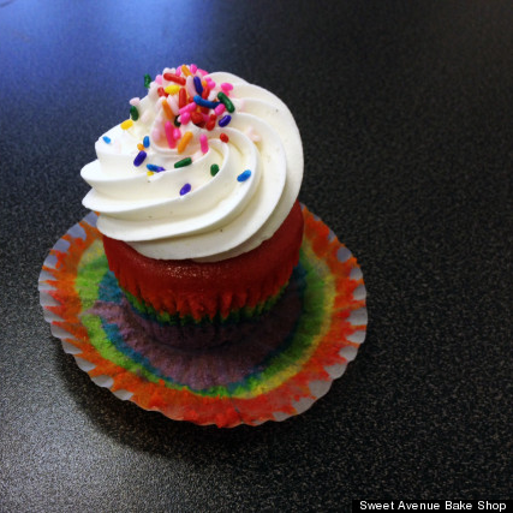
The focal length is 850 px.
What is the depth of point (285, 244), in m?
0.27
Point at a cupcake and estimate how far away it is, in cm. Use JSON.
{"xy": [198, 204], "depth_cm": 25.2}
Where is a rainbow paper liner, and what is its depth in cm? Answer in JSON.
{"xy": [226, 370], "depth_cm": 28.4}
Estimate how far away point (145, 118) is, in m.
0.27
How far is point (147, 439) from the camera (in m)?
0.27
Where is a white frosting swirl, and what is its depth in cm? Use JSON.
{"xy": [210, 197], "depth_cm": 25.2}
